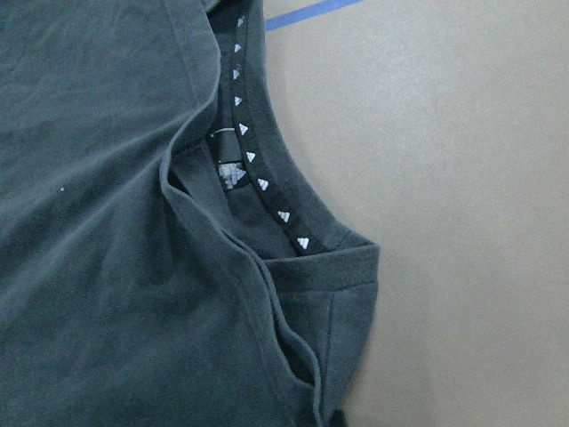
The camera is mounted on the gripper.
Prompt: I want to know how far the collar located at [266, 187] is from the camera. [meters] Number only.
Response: 0.204

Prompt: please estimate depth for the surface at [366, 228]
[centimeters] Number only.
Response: 19.4

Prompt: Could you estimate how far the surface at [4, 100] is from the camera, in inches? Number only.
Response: 10.3

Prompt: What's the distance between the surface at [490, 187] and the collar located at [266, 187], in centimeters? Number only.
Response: 10.5

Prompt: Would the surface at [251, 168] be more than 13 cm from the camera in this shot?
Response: yes

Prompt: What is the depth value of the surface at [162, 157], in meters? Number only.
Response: 0.200

